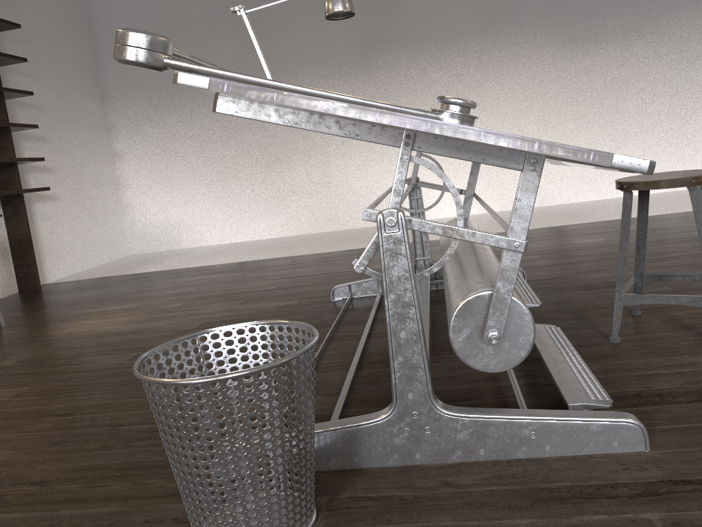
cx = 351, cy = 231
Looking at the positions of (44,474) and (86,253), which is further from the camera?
(86,253)

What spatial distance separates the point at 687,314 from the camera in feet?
7.11

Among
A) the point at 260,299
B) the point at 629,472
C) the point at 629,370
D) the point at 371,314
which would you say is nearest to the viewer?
the point at 629,472

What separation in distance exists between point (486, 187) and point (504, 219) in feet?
2.44

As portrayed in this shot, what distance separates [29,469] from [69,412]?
41 cm

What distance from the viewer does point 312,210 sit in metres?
6.48

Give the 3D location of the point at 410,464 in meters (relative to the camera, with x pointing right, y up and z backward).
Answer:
(0.13, -0.53, -1.37)

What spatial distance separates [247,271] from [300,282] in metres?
0.85

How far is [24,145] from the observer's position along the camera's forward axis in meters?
5.27

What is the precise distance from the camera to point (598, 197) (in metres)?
6.09

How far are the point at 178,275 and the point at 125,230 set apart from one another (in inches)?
93.9

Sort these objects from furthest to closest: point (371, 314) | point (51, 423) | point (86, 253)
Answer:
point (86, 253) → point (371, 314) → point (51, 423)

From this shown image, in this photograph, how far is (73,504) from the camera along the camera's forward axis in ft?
4.59

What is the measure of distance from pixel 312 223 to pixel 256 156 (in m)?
0.93

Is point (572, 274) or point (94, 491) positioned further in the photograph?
point (572, 274)

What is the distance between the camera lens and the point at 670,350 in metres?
1.85

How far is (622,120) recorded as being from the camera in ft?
19.6

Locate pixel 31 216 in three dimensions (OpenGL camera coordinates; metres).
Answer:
(-2.76, 0.13, -5.26)

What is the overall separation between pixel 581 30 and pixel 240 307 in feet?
14.9

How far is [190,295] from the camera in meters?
3.82

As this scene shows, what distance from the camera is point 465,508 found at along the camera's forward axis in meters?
1.18

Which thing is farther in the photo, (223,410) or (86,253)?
(86,253)

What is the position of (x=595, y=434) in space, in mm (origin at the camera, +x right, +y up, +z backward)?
(527, -436, -1309)
